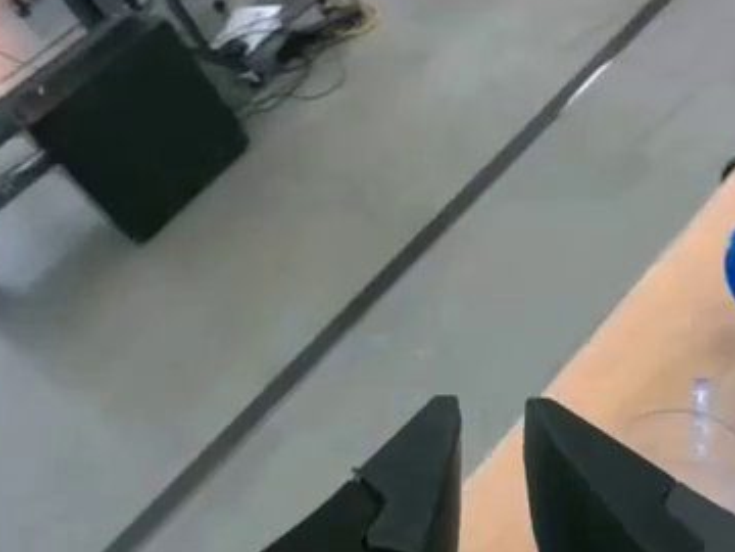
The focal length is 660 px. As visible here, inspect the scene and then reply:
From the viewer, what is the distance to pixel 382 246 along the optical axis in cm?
206.0

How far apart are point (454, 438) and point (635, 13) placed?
2616 mm

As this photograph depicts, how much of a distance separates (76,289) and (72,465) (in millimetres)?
829

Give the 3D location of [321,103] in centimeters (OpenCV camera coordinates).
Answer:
(-17.9, -70.6, 278.2)

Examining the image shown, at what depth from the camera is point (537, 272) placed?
5.682 ft

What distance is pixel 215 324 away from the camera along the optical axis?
213.8 centimetres

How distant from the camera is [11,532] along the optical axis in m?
1.893

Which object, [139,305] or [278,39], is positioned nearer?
[139,305]

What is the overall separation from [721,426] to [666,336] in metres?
0.066

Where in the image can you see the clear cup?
(701, 452)

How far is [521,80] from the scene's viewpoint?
2337mm

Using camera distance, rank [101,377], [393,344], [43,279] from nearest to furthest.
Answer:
[393,344] < [101,377] < [43,279]

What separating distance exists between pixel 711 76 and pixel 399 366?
1.312 m

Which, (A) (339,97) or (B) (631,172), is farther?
(A) (339,97)

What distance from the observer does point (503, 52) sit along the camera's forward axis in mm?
2502

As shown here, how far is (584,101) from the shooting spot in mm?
2118

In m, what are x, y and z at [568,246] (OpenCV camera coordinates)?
(0.545, -0.080, 1.747)

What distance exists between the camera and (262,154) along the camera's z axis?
2.710 m
